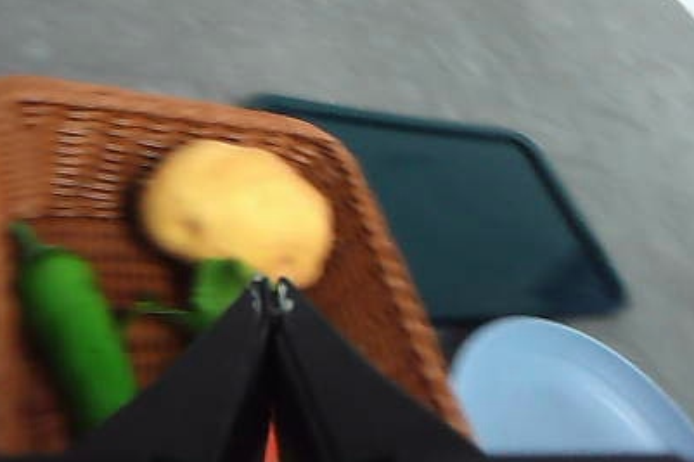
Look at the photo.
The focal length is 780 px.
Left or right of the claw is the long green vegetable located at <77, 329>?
left
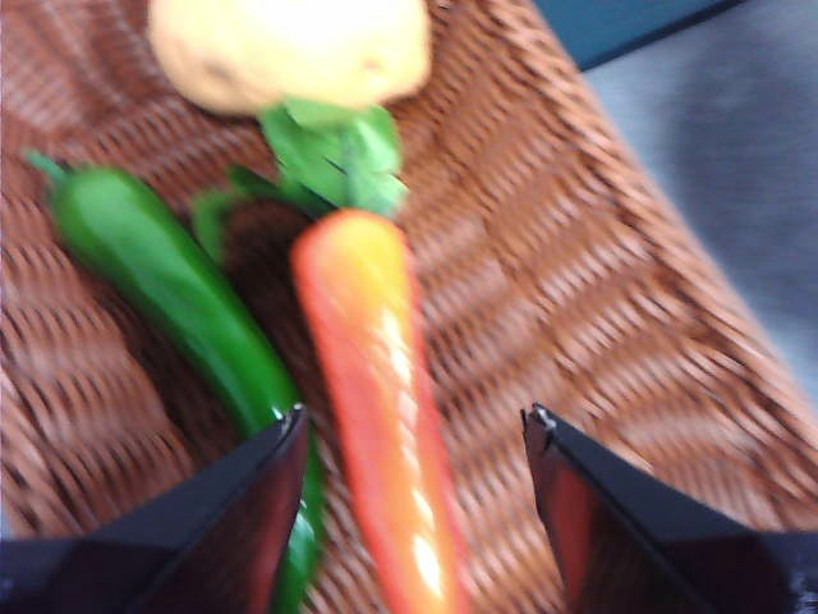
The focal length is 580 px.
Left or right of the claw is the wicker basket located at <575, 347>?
right
